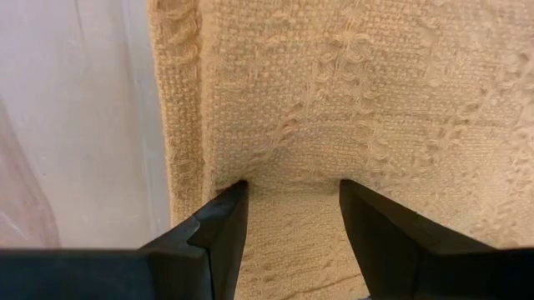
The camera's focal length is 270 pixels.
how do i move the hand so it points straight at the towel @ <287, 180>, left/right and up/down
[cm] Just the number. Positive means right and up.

-0.2, 0.6

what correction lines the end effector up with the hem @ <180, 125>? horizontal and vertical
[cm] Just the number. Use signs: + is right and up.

-4.0, 3.0

